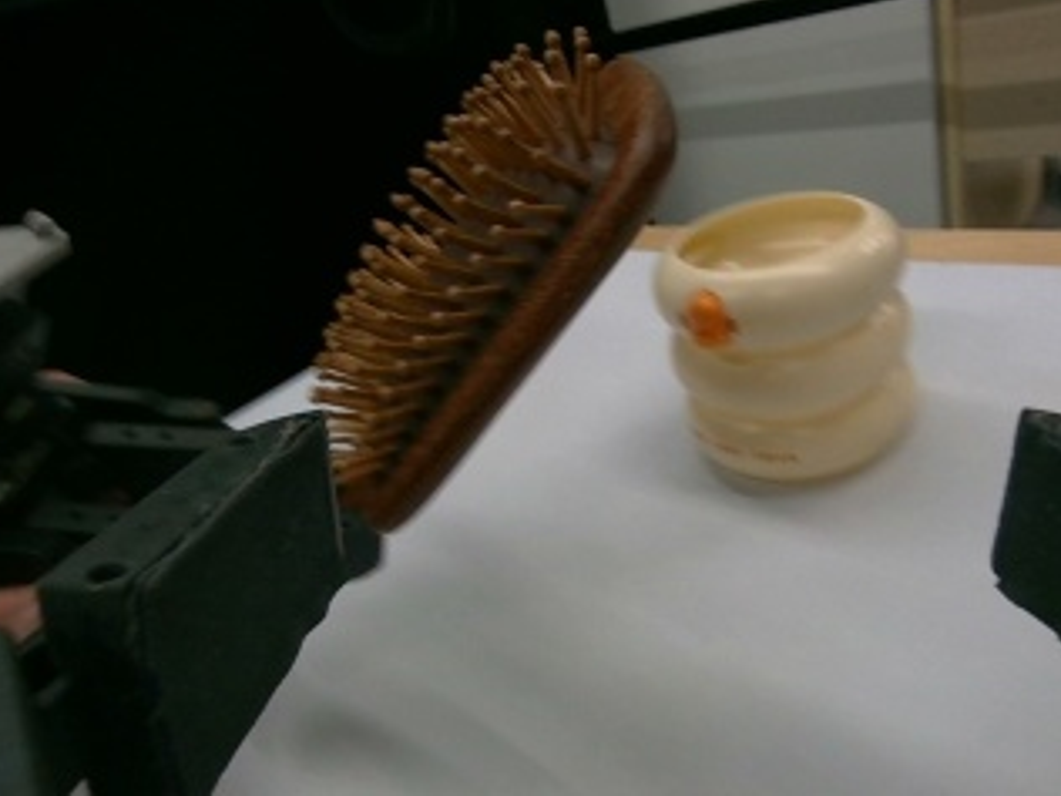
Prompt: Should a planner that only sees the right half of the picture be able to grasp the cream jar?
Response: yes

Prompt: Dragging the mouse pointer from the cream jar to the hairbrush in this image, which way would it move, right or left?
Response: left

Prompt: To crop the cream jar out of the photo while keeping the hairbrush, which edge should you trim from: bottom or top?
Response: bottom

